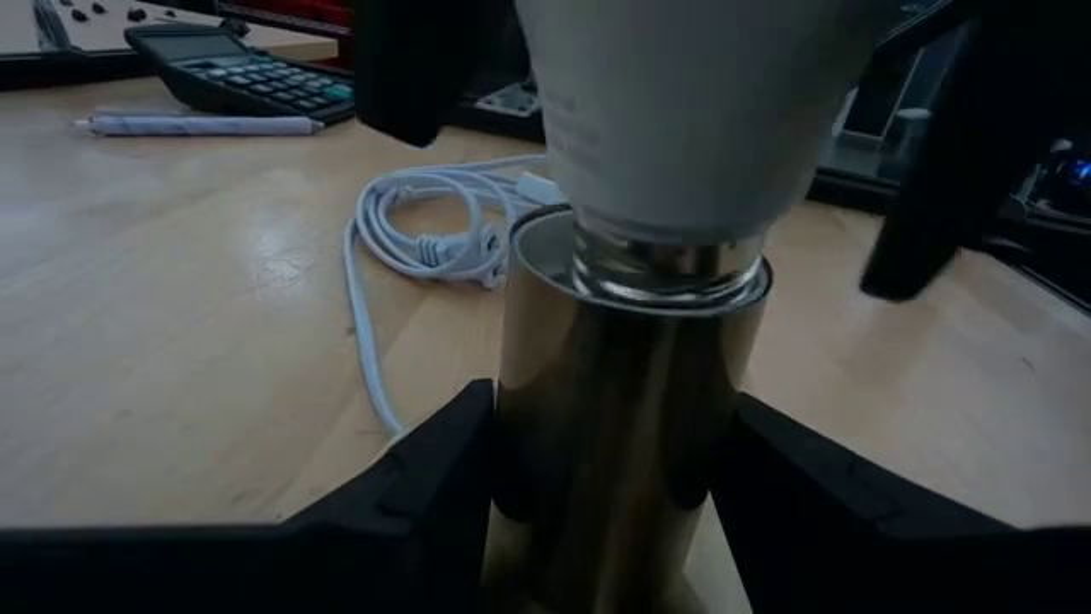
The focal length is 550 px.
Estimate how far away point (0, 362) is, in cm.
14.9
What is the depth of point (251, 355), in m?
0.171
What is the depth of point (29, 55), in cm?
38.0
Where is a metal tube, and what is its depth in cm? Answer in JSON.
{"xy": [623, 365], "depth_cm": 7.4}
